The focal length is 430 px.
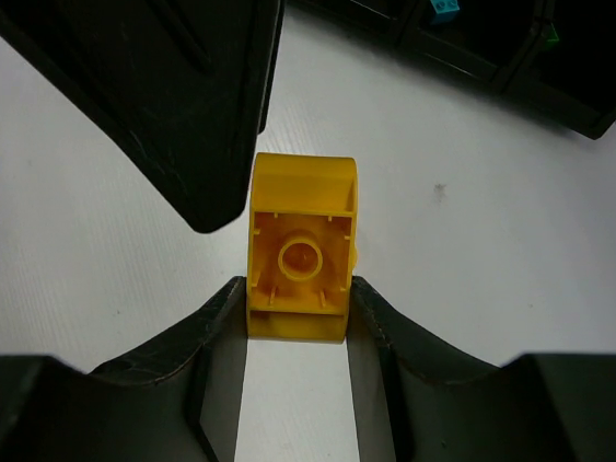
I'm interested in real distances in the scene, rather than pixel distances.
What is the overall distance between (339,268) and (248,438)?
0.258 m

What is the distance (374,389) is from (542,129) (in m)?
0.486

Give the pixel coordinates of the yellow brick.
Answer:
[302,199]

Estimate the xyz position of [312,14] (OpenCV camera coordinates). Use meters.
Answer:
(0.005, -0.231, 0.456)

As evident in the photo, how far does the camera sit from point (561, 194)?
0.464 m

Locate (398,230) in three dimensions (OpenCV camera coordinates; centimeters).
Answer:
(8.6, -0.1, 41.0)

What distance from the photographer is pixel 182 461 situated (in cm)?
6.8

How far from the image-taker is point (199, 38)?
76mm

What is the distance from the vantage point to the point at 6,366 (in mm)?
33

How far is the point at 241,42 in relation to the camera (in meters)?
0.077

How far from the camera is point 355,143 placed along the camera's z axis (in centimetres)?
42.5

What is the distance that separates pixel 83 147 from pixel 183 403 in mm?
361

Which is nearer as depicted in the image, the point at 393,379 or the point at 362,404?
the point at 393,379

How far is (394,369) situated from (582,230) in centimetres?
47.1

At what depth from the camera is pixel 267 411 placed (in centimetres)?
34.2

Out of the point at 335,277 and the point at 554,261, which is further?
the point at 554,261

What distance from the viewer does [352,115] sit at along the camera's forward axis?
43.4 cm

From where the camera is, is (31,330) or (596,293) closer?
(31,330)
